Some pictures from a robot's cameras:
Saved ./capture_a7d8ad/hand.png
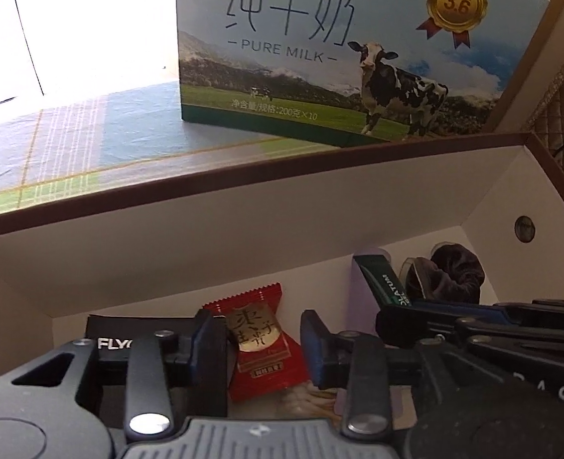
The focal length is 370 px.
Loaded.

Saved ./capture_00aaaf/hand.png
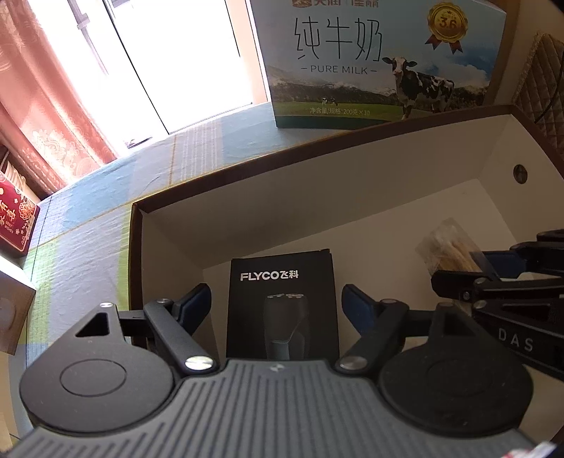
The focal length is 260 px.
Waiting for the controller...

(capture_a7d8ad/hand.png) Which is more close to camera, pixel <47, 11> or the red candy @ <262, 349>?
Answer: The red candy @ <262, 349> is closest.
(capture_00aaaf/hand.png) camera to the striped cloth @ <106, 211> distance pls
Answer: The camera is 32.0 centimeters from the striped cloth @ <106, 211>.
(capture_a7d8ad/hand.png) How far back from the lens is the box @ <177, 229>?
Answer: Roughly 17.3 centimeters from the viewpoint.
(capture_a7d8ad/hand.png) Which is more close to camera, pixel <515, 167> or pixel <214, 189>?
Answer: Pixel <214, 189>, it seems.
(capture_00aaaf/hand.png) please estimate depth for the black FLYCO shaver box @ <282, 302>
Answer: I'd say 17.9 centimeters.
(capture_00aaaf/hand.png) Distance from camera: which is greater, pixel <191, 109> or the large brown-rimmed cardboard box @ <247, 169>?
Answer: Pixel <191, 109>.
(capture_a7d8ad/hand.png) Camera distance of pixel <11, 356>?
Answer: Looks like 14.2 centimeters.
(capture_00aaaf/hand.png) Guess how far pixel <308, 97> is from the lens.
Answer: Pixel <308, 97> sits about 28.8 centimeters away.
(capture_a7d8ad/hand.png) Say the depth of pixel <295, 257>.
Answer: Pixel <295, 257> sits about 24.6 centimeters away.
